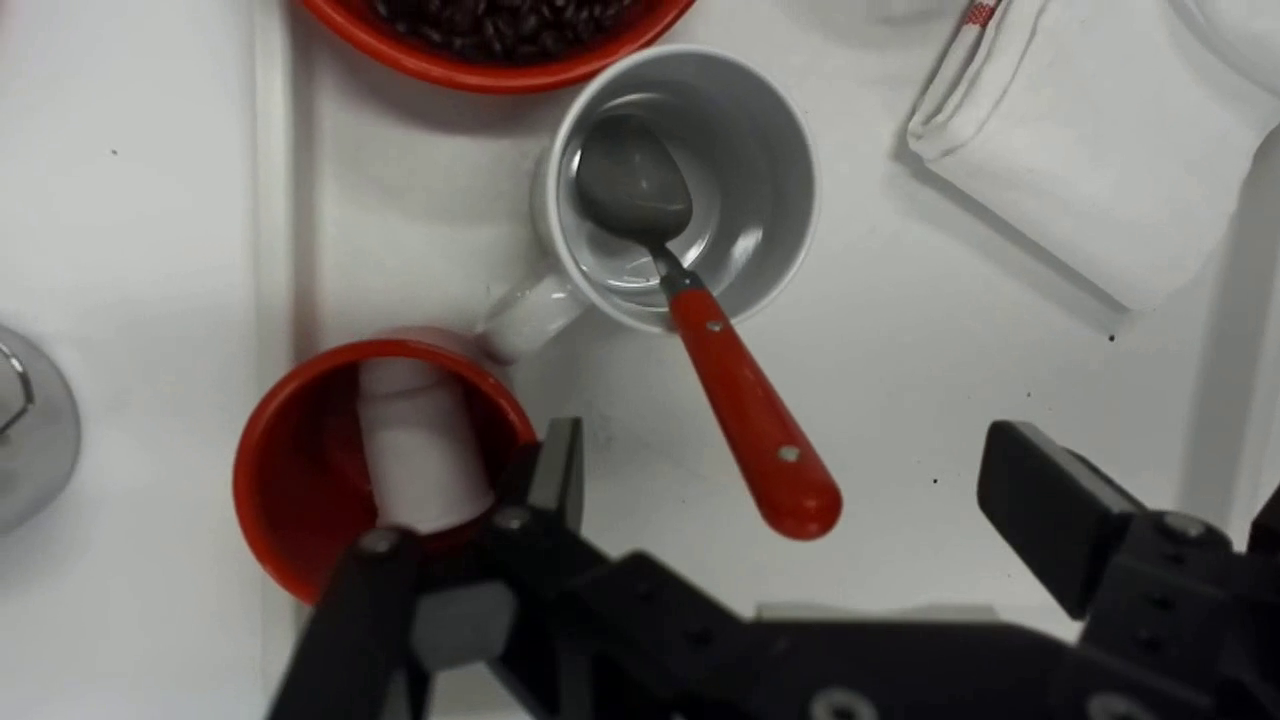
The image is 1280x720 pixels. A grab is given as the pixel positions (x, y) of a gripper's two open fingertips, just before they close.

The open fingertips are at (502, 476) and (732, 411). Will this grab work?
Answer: No

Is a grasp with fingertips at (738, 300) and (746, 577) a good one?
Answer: Yes

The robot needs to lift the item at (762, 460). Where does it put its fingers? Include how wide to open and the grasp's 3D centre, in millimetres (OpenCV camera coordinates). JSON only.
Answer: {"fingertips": [[644, 465], [863, 410]], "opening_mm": 54, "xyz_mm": [27, 18, 171]}

